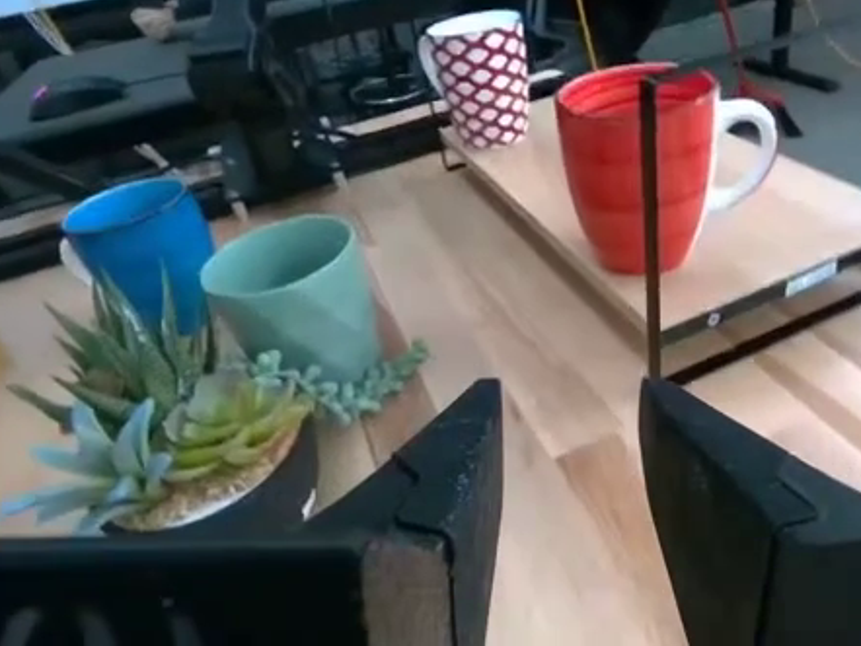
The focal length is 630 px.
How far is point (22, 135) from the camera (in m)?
0.81
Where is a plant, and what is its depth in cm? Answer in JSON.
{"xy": [139, 362], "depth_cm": 28.3}
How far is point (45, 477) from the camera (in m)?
0.38
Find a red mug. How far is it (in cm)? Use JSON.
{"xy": [606, 170], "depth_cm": 33.0}
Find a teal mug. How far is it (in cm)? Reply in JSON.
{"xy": [312, 322], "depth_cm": 34.5}
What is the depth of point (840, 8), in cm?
392.4
